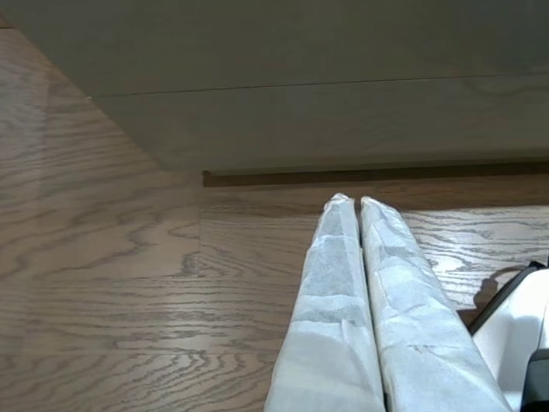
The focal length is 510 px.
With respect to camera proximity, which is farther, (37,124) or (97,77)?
(37,124)

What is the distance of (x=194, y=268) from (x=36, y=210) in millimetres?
310

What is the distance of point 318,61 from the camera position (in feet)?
1.78

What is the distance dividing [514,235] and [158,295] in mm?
615

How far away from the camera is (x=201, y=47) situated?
525mm

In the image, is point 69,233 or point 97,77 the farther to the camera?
point 69,233

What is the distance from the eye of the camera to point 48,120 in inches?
38.63

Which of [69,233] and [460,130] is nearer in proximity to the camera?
[460,130]

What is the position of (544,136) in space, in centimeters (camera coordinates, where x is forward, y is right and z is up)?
(71.5, 39.5, 10.2)

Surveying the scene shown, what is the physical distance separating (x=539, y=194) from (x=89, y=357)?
2.669 ft

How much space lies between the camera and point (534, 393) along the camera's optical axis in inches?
20.79

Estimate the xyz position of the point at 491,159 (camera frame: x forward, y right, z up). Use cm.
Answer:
(78.4, 34.5, 7.3)

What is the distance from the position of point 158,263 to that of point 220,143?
0.27 m

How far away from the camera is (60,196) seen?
3.071 feet

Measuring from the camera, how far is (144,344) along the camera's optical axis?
845 millimetres

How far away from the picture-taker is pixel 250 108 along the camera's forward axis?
0.64 meters

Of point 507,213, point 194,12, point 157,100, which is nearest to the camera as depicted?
point 194,12

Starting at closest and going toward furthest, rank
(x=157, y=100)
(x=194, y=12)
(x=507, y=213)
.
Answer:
(x=194, y=12) < (x=157, y=100) < (x=507, y=213)

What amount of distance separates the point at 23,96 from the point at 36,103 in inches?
1.19

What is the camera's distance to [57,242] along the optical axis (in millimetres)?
912

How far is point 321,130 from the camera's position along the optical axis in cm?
69.8

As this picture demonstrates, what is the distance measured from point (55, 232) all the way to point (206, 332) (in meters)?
0.33

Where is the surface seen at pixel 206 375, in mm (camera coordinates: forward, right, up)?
(820, -112, -278)
